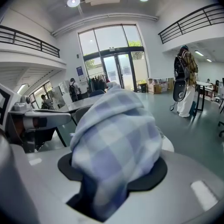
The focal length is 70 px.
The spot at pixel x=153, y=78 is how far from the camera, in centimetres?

310.9 centimetres

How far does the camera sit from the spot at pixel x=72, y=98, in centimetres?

258.1 centimetres

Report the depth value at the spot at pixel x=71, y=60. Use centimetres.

250.6 centimetres

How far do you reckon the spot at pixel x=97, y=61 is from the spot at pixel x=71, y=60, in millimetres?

1380 millimetres

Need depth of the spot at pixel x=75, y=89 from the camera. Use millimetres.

2513 millimetres

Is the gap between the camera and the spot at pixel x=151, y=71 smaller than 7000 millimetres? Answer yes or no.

Yes

